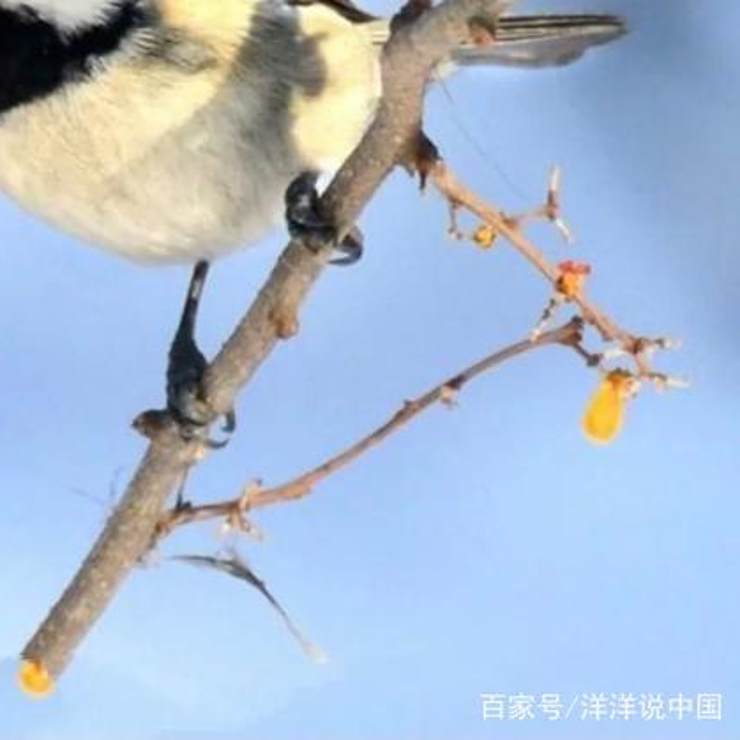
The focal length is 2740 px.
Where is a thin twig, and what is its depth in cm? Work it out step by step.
Pixel: (368, 442)
Endpoints: (156, 537), (580, 322)
Span in pixels = sqrt((580 - 156)^2 + (537 - 322)^2) = 475 px
Physical span: about 5.0 cm
Distance from the camera = focal length * physical span / span in pixels = 2740 * 5.0 / 475 = 28.8 cm
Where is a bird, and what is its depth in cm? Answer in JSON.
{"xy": [140, 57], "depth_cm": 33.8}
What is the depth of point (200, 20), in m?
0.345
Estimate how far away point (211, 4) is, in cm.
34.8
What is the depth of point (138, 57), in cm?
33.8
